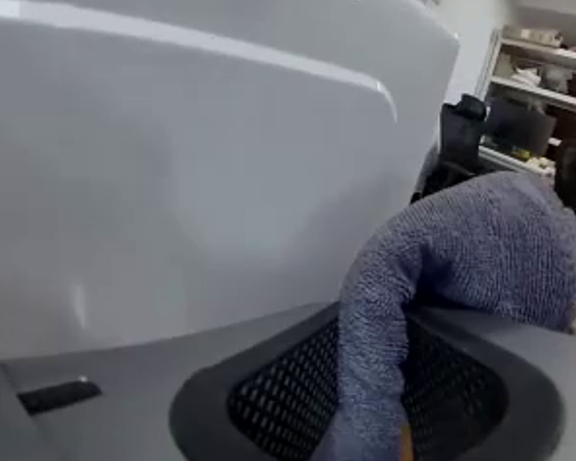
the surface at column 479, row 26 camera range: 177 centimetres.
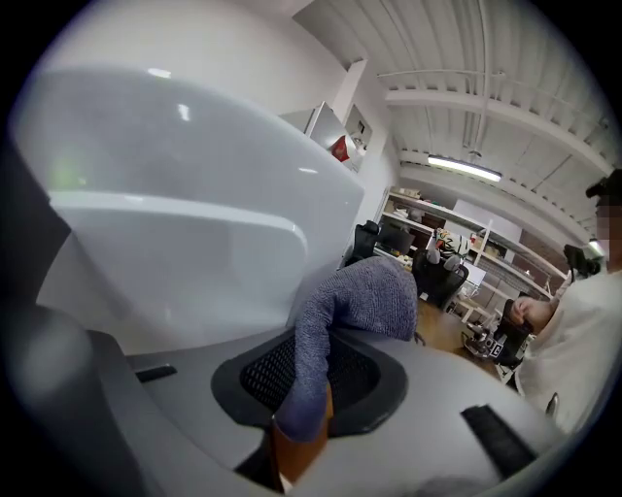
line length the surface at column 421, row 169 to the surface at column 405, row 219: 137 centimetres.
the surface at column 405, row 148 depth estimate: 247 centimetres.
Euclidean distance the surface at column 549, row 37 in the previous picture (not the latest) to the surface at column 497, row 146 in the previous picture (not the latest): 124 centimetres.
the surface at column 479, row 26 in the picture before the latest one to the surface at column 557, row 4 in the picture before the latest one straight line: 136 centimetres.
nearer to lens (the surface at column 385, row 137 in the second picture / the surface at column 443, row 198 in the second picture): The surface at column 385, row 137 in the second picture.
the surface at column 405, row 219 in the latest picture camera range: 267 centimetres.
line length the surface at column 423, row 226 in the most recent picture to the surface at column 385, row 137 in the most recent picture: 172 centimetres.
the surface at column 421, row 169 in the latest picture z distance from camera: 267 centimetres.
